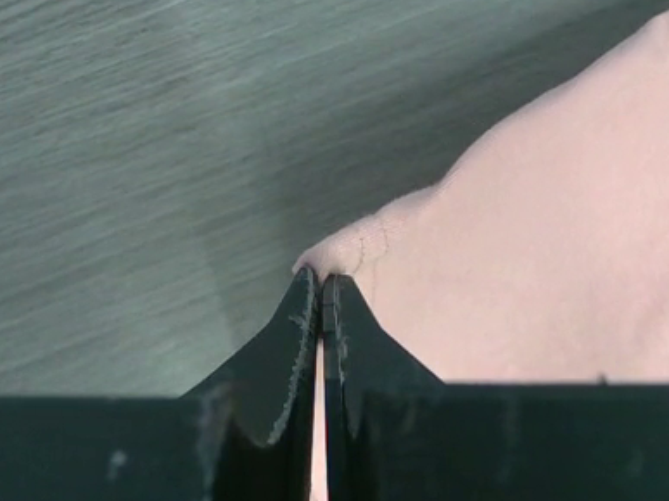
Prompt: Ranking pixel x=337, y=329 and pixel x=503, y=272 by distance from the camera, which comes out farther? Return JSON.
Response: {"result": "pixel x=503, y=272"}

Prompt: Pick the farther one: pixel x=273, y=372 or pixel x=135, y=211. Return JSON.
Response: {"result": "pixel x=135, y=211"}

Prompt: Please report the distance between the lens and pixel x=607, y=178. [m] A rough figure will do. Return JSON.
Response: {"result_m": 0.25}

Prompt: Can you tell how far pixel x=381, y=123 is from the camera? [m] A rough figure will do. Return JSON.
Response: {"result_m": 0.26}

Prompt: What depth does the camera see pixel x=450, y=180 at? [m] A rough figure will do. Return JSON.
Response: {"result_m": 0.24}

